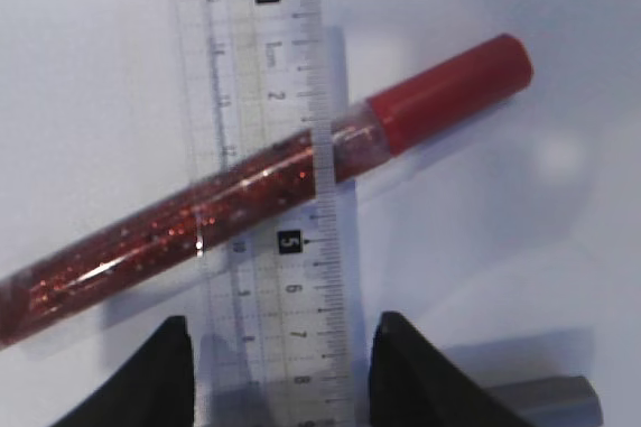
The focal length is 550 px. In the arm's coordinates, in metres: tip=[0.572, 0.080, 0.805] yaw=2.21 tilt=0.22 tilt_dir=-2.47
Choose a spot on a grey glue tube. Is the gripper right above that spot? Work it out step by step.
Grey glue tube: at (551, 400)
Where the gripper would land: (279, 324)
Offset right in the image ≈ 0.060 m
Offset up in the image ≈ -0.018 m
Image right, in the arm's axes = (cos(yaw), sin(yaw)) = (cos(2.21), sin(2.21)) = (-0.597, 0.803)
Image up, in the arm's axes = (-sin(yaw), cos(yaw)) = (-0.803, -0.597)
Move = offset right · image right + offset up · image up = 0.060 · (-0.597, 0.803) + (-0.018) · (-0.803, -0.597) = (-0.021, 0.059) m
Goal = tip + move = (0.572, 0.080) + (-0.021, 0.059) = (0.551, 0.139) m
Distance to move = √((-0.021)² + 0.059²) = 0.063 m
Lined up (within 0.02 m)? 0.063 ≥ 0.02, so no
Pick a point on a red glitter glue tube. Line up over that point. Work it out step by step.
Red glitter glue tube: at (215, 207)
Where the gripper would land: (279, 324)
Offset right in the image ≈ -0.014 m
Offset up in the image ≈ 0.025 m
Image right, in the arm's axes = (cos(yaw), sin(yaw)) = (cos(2.21), sin(2.21)) = (-0.597, 0.803)
Image up, in the arm's axes = (-sin(yaw), cos(yaw)) = (-0.803, -0.597)
Move = offset right · image right + offset up · image up = -0.014 · (-0.597, 0.803) + 0.025 · (-0.803, -0.597) = (-0.012, -0.026) m
Goal = tip + move = (0.572, 0.080) + (-0.012, -0.026) = (0.560, 0.054) m
Distance to move = √((-0.012)² + (-0.026)²) = 0.029 m
Lined up to begin with (within 0.02 m)? 0.029 ≥ 0.02, so no
